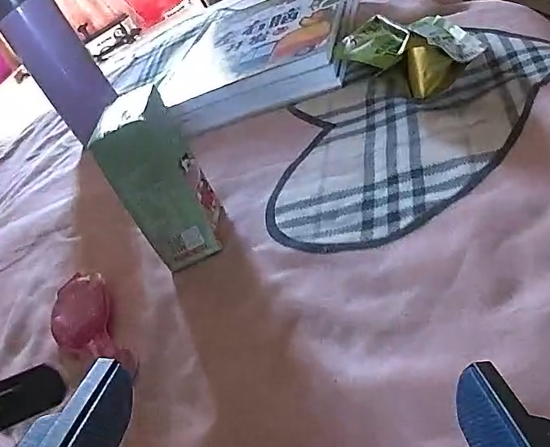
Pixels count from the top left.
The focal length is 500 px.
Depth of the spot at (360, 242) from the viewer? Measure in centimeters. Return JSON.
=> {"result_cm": 20.8}
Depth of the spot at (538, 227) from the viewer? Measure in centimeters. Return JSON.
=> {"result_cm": 16.5}
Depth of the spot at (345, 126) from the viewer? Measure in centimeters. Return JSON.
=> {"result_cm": 27.6}
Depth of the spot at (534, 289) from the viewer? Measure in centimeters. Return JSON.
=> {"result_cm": 15.0}
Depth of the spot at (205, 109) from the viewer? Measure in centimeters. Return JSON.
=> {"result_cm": 35.5}
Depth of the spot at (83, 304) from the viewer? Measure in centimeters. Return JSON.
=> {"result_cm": 25.9}
